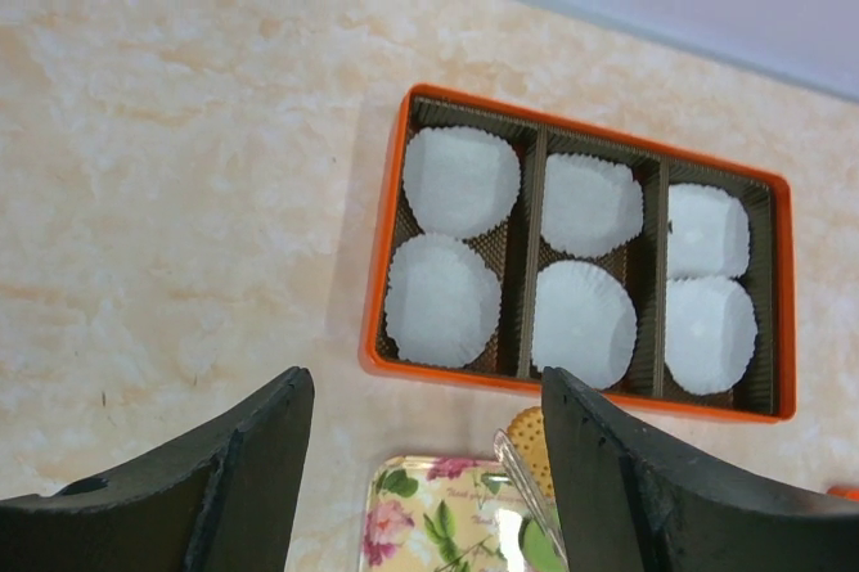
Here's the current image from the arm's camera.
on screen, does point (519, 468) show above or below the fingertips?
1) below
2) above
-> 1) below
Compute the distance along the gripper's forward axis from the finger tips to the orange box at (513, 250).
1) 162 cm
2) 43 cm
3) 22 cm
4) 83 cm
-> 3) 22 cm
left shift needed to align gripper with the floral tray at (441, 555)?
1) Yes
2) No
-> 2) No
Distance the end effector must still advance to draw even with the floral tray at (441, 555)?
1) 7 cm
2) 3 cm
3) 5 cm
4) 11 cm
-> 2) 3 cm
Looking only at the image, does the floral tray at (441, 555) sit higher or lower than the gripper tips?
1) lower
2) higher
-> 1) lower
